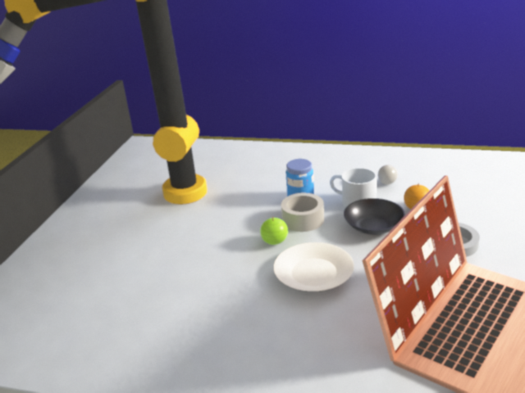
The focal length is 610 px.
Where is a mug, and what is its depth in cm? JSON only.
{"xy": [356, 190], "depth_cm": 148.5}
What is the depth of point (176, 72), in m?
1.472
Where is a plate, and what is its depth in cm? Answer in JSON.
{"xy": [313, 266], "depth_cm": 132.6}
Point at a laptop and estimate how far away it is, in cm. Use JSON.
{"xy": [446, 304], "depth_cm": 117.7}
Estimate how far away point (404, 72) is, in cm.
357.2
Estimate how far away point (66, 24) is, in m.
3.954
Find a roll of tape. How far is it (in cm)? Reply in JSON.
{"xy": [303, 219], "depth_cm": 143.4}
